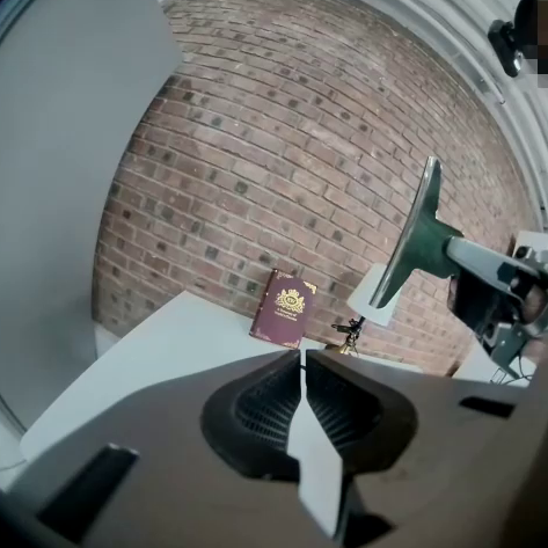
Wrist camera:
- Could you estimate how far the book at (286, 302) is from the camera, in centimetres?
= 54.0
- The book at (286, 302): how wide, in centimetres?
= 15.8
